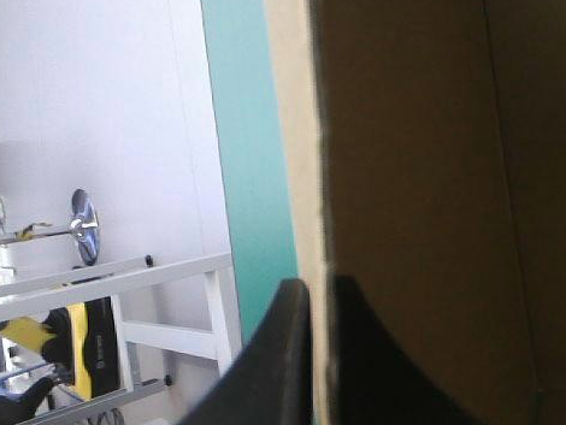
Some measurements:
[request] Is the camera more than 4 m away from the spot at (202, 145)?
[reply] No
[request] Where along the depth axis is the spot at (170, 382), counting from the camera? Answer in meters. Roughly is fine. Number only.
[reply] 2.9
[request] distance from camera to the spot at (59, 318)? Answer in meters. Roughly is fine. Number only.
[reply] 4.3
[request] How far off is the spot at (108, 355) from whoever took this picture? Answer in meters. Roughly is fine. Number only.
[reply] 3.6
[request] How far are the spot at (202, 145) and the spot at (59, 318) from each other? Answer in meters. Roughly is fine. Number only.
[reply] 2.6
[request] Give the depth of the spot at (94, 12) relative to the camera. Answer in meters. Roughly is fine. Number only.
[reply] 2.9
